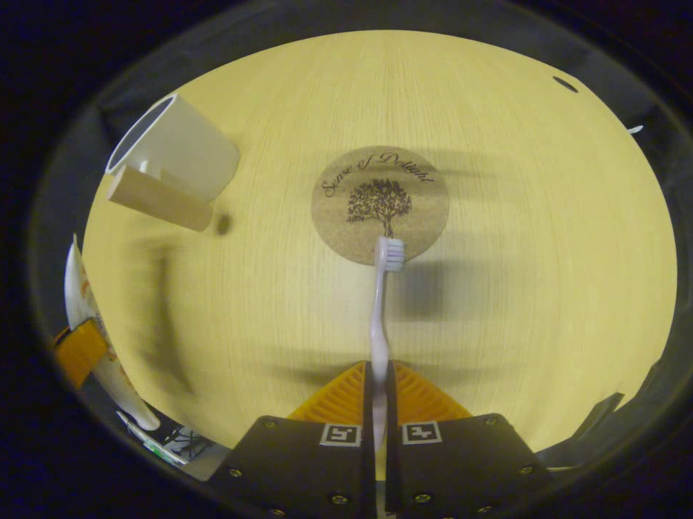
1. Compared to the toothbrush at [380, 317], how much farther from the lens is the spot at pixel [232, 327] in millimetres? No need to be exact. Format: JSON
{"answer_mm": 23}
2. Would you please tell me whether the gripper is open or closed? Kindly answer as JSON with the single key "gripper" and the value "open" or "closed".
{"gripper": "closed"}
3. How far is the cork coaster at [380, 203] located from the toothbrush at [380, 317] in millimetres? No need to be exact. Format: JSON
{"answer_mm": 89}
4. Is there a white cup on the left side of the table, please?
Yes, there is a white cup on the left side of the table.
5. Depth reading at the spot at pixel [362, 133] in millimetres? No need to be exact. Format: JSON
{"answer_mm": 169}
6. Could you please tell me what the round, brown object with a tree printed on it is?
A coaster
